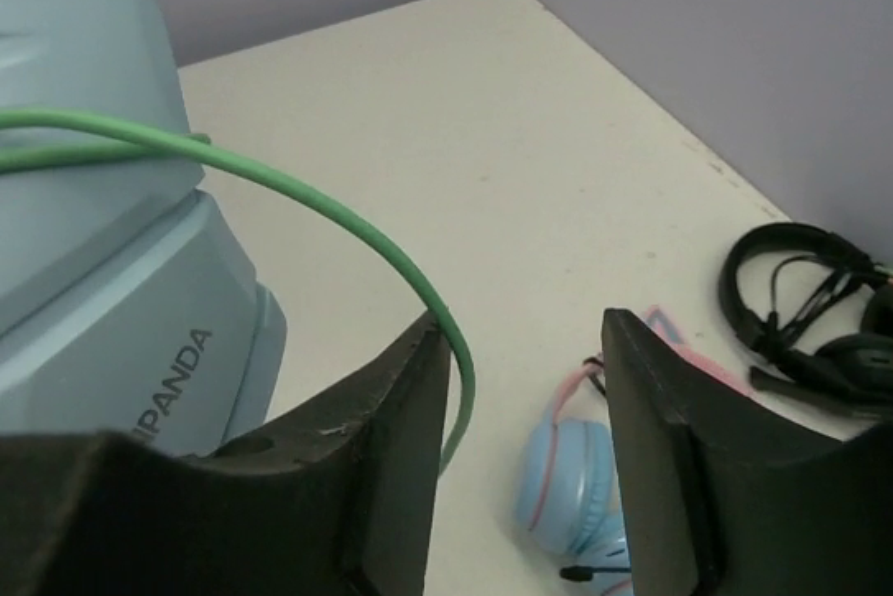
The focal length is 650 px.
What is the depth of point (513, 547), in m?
0.43
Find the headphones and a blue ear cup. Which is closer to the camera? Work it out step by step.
Headphones: pixel (885, 369), depth ≈ 48.3 cm
Blue ear cup: pixel (568, 468), depth ≈ 39.6 cm
Comparison: 39.6 < 48.3
Closer to the camera: blue ear cup
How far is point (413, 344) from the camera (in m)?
0.12
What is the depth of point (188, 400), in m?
0.12
